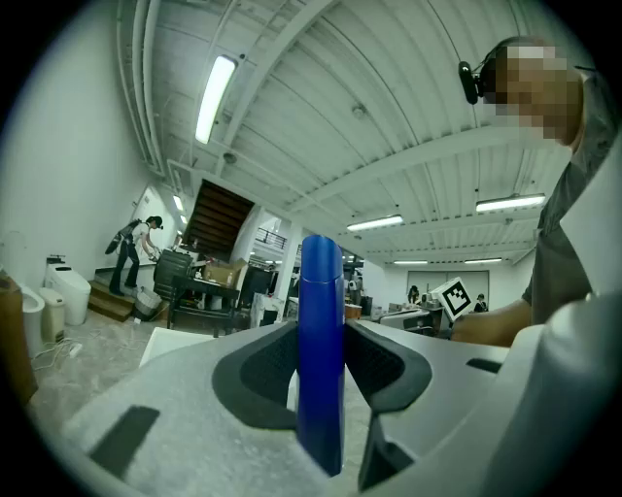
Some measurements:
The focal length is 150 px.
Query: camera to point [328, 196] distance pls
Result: roughly 2388 mm
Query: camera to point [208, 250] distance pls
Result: roughly 3702 mm
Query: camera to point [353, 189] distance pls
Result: roughly 2401 mm
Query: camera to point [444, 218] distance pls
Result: roughly 2412 mm
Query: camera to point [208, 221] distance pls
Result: roughly 3236 mm
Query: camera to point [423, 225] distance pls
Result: roughly 2798 mm
